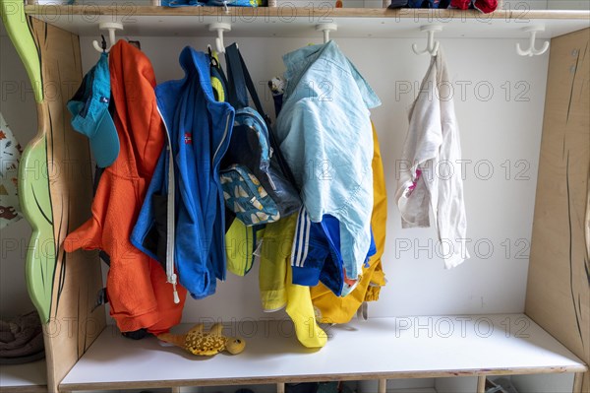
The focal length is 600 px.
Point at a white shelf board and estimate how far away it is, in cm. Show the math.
Position in the image: (309, 22)
Endpoints: (29, 14), (588, 26)
Apparent size = √((588 - 29)² + (26 - 14)²) = 559 px
Physical size ≈ 103.5 cm
Distance = focal length · physical size / apparent size = 600 · 103.5 / 559 = 111.1 cm
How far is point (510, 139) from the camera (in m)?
1.327
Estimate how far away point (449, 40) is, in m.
1.281
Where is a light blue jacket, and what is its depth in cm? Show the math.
Position in the image: (329, 142)
Endpoints: (312, 45), (353, 278)
Apparent size = √((353 - 312)² + (278 - 45)²) = 237 px
Physical size ≈ 43.2 cm
Distance = focal length · physical size / apparent size = 600 · 43.2 / 237 = 109.4 cm
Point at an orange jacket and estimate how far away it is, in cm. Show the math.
Position in the image: (127, 200)
Endpoints: (125, 42), (133, 330)
Apparent size = √((133 - 125)² + (330 - 42)²) = 288 px
Physical size ≈ 53.1 cm
Distance = focal length · physical size / apparent size = 600 · 53.1 / 288 = 110.6 cm
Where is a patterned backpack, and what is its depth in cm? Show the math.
Position in the image: (254, 156)
Endpoints: (232, 45), (265, 223)
Apparent size = √((265 - 232)² + (223 - 45)²) = 181 px
Physical size ≈ 33.0 cm
Distance = focal length · physical size / apparent size = 600 · 33.0 / 181 = 109.4 cm
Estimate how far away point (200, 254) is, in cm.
110.0
